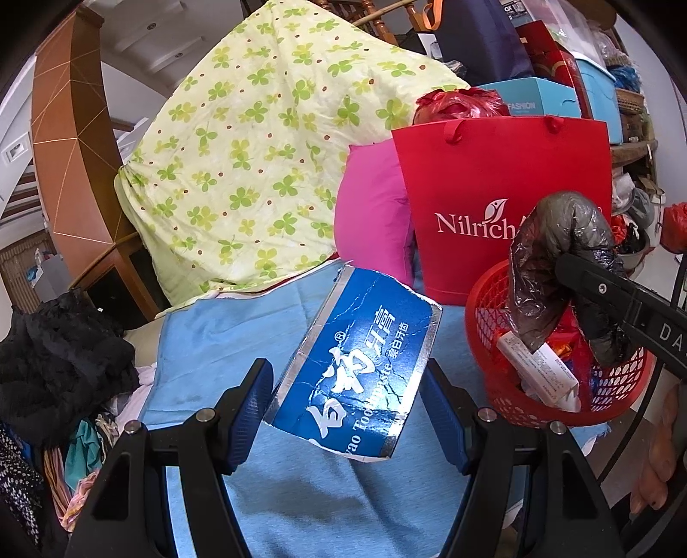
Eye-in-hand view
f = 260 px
Which of these two is further from the camera: the green floral quilt at pixel (227, 189), the red paper bag at pixel (475, 177)? Answer: green floral quilt
Which of these two is further from the camera: the pink pillow at pixel (373, 225), the blue toothpaste box at pixel (344, 394)? Answer: pink pillow
Work out how far the red paper bag at pixel (475, 177) is from the green floral quilt at pixel (227, 189). Give it in centimeters. Number only. Answer: 99.6
Am I right that the blue toothpaste box at pixel (344, 394) is wider than 10 centimetres? Answer: No
Checking: how far is the blue toothpaste box at pixel (344, 394) from the pink pillow at pixel (373, 225) in centimeters? Number only. Answer: 50.5
